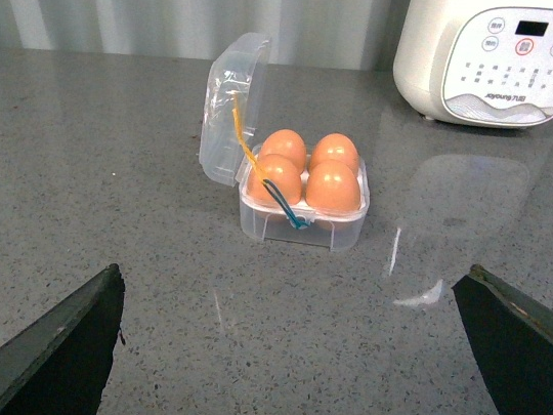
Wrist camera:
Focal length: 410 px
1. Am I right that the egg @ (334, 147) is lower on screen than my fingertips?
no
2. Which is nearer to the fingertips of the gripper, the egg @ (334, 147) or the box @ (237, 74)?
the box
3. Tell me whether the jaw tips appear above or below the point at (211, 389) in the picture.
above
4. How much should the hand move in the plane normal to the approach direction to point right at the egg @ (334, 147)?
right 2.2 inches, down 2.5 inches
